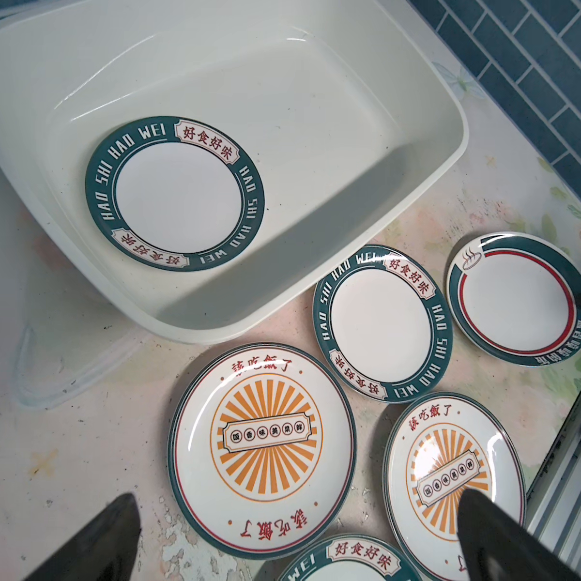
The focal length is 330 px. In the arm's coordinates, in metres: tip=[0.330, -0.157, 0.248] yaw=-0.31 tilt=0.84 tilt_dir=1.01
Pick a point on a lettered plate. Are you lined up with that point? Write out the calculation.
Lettered plate: pixel (262, 444)
Spot straight below the gripper: (232, 449)
Error right in the image ≈ 0.029 m
Error up in the image ≈ 0.004 m
Image right, in the arm's axes = (cos(yaw), sin(yaw)) = (cos(-0.31), sin(-0.31)) = (0.952, -0.305)
Image up, in the arm's axes = (-sin(yaw), cos(yaw)) = (0.305, 0.952)
Move = error right × image right + error up × image up = 0.029 × (0.952, -0.305) + 0.004 × (0.305, 0.952) = (0.029, -0.005) m
New position = tip + move = (0.330, -0.157) + (0.029, -0.005) = (0.359, -0.162) m
Distance to move = √(0.029² + (-0.005)²) = 0.029 m
Lined up (within 0.02 m)? 0.029 ≥ 0.02, so no
